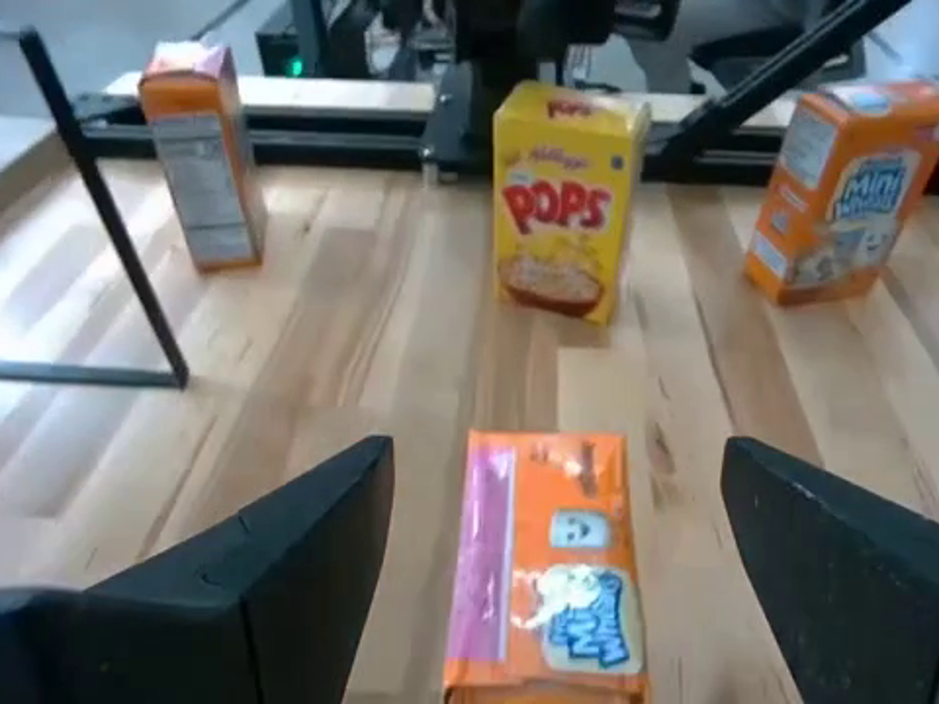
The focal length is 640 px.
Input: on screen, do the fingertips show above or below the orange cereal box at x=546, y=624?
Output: above
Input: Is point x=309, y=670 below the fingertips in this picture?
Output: yes
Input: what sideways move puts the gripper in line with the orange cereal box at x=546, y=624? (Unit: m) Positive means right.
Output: -0.002
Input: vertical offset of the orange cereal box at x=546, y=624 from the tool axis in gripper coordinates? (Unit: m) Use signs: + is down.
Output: 0.041
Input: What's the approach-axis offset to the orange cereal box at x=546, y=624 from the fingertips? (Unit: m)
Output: 0.007
